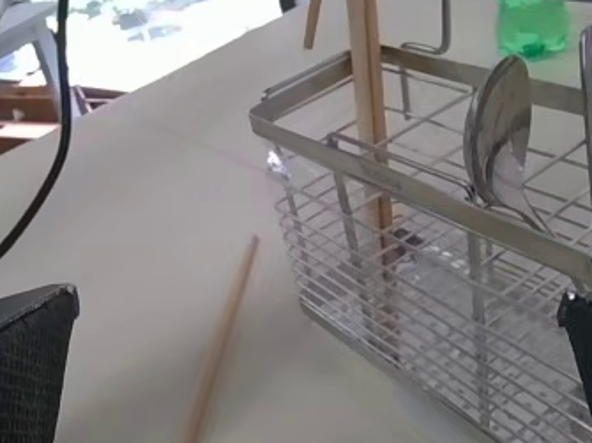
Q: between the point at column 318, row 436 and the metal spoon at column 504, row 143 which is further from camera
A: The point at column 318, row 436
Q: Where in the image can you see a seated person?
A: Can't see any seated person
